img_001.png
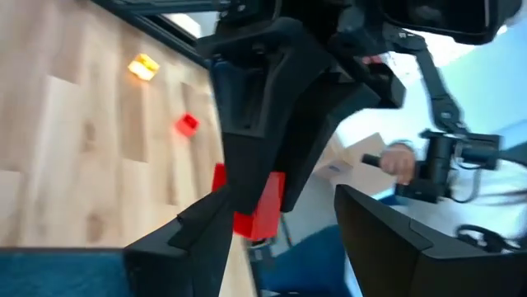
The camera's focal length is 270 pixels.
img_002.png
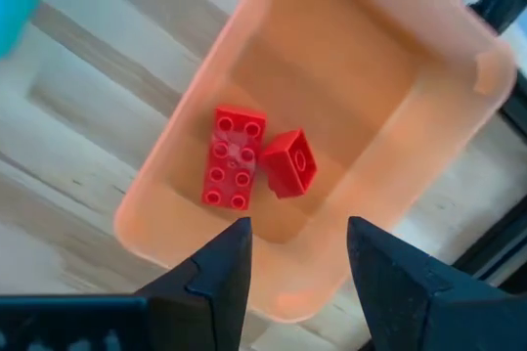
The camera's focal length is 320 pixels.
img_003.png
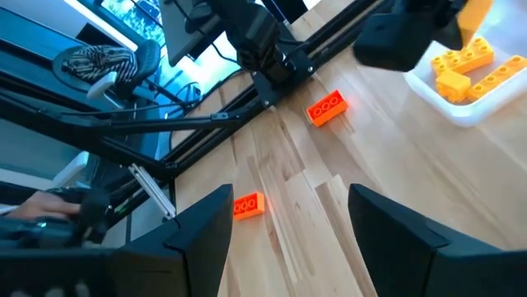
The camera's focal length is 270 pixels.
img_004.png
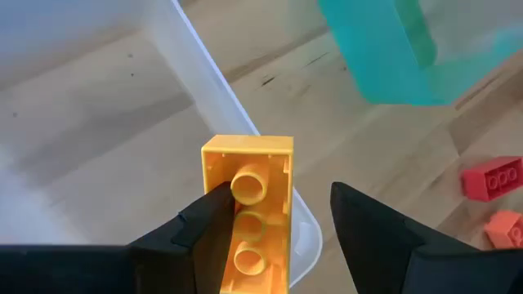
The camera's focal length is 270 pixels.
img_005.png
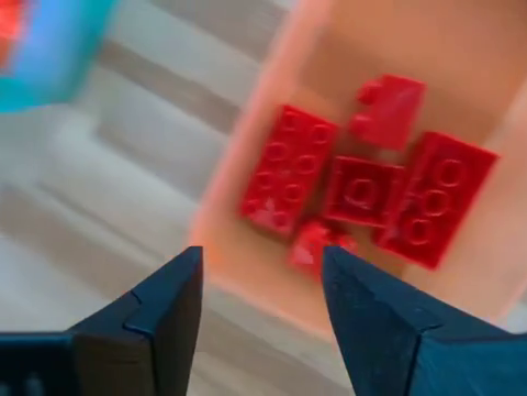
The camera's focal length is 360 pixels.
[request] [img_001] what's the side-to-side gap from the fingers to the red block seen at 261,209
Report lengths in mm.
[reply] 12 mm to the left or so.
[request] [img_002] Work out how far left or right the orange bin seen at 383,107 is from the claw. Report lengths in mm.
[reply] It comes to 64 mm to the right.
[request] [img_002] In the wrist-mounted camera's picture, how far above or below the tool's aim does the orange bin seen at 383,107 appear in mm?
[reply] I'd say 24 mm up.
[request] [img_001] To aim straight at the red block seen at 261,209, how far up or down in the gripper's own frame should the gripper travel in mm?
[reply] Looks like 10 mm down.
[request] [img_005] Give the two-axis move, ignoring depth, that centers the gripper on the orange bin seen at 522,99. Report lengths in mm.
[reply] Shift 135 mm to the right and 40 mm up.
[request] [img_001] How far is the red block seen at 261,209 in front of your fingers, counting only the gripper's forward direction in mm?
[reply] Roughly 7 mm ahead of the tips.
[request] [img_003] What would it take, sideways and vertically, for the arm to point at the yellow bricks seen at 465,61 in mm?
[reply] You'd go 247 mm to the right and 41 mm up.
